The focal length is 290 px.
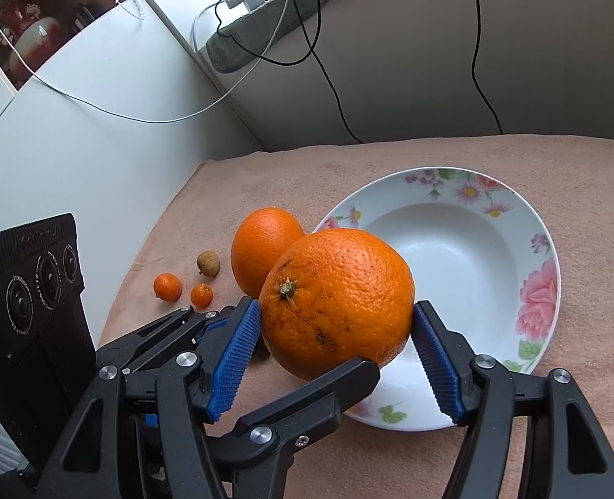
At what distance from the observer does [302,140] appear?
0.554m

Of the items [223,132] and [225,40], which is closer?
[225,40]

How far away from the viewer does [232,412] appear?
0.681 ft

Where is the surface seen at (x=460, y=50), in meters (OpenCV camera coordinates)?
(0.186, -0.246, 0.252)

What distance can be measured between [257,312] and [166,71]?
54.5 centimetres

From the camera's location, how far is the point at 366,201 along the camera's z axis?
0.716 ft

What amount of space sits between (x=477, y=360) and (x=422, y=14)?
36.6cm

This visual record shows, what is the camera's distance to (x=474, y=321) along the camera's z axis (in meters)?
0.151

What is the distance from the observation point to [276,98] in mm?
479

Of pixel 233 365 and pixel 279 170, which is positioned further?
pixel 279 170

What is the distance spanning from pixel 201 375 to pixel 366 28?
40.3 cm

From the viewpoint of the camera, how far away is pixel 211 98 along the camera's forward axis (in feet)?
1.707

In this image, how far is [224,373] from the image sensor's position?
0.080 meters

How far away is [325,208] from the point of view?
0.917 ft

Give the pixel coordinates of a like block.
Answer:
[26, 290]

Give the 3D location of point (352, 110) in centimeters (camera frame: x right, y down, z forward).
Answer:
(7.2, -22.7, 42.3)

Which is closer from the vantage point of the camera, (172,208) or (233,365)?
(233,365)

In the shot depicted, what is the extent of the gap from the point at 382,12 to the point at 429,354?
1.231 ft

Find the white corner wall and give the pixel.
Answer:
(77, 147)
